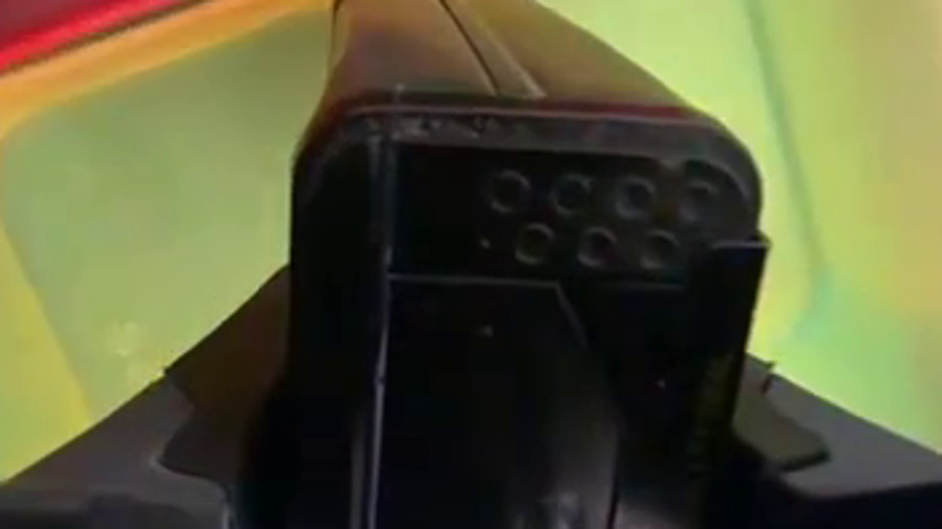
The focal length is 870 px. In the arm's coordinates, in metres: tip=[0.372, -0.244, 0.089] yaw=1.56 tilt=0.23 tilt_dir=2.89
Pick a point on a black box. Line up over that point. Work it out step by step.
Black box: at (412, 108)
Spot straight below the gripper: (440, 303)
Gap right in the image ≈ -0.009 m
Gap up in the image ≈ 0.028 m
Image right, in the arm's axes = (cos(yaw), sin(yaw)) = (cos(1.56), sin(1.56)) = (0.011, 1.000)
Image up, in the arm's axes = (-sin(yaw), cos(yaw)) = (-1.000, 0.011)
Move = gap right × image right + gap up × image up = -0.009 × (0.011, 1.000) + 0.028 × (-1.000, 0.011) = (-0.028, -0.009) m
Target = tip + move = (0.372, -0.244) + (-0.028, -0.009) = (0.344, -0.253) m
Length of the move = √((-0.028)² + (-0.009)²) = 0.029 m
Lined up already (within 0.02 m)? 0.029 ≥ 0.02, so no
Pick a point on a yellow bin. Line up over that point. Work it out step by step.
Yellow bin: at (828, 68)
Spot straight below the gripper: (440, 303)
Gap right in the image ≈ 0.087 m
Gap up in the image ≈ 0.028 m
Image right, in the arm's axes = (cos(yaw), sin(yaw)) = (cos(1.56), sin(1.56)) = (0.011, 1.000)
Image up, in the arm's axes = (-sin(yaw), cos(yaw)) = (-1.000, 0.011)
Move = gap right × image right + gap up × image up = 0.087 × (0.011, 1.000) + 0.028 × (-1.000, 0.011) = (-0.027, 0.087) m
Target = tip + move = (0.372, -0.244) + (-0.027, 0.087) = (0.345, -0.157) m
Length of the move = √((-0.027)² + 0.087²) = 0.091 m
Lined up already (within 0.02 m)? 0.091 ≥ 0.02, so no
